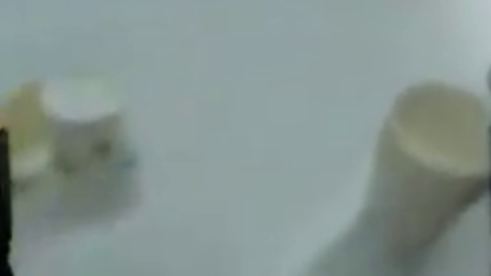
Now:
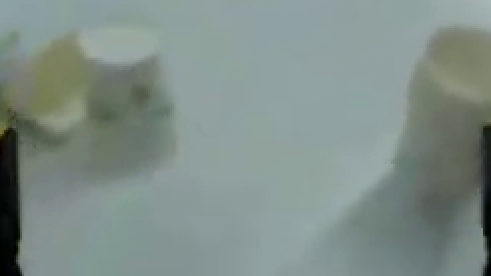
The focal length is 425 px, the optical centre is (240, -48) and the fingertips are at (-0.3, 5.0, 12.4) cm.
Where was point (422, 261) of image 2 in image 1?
out of view
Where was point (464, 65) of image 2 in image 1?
[430, 124]
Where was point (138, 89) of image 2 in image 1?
[100, 143]
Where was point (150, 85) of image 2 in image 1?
[113, 139]
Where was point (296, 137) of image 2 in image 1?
[264, 183]
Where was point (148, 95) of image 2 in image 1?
[111, 148]
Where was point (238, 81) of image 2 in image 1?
[206, 125]
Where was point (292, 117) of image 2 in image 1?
[260, 162]
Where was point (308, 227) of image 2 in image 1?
[275, 272]
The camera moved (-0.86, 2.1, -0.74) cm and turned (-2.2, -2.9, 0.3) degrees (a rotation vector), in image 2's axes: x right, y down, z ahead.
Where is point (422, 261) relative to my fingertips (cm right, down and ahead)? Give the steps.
In image 1: out of view, so can't triangulate
Estimated depth ~ 18.2 cm
Right of the camera ~ 10.6 cm
Down from the camera ~ 17.9 cm
Offset = (right, down, depth) - fingertips = (10.6, 17.9, 18.2) - (-0.3, 5.0, 12.4) = (10.9, 12.9, 5.8) cm
Between the fingers? no
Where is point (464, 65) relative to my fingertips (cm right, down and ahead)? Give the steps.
In image 1: (430, 124)
Lens distortion: too large to triangulate
Estimated depth ~ 19.9 cm
Right of the camera ~ 12.0 cm
Down from the camera ~ 6.0 cm
Offset = (right, down, depth) - fingertips = (12.0, 6.0, 19.9) - (-0.3, 5.0, 12.4) = (12.3, 1.0, 7.5) cm
Between the fingers? no
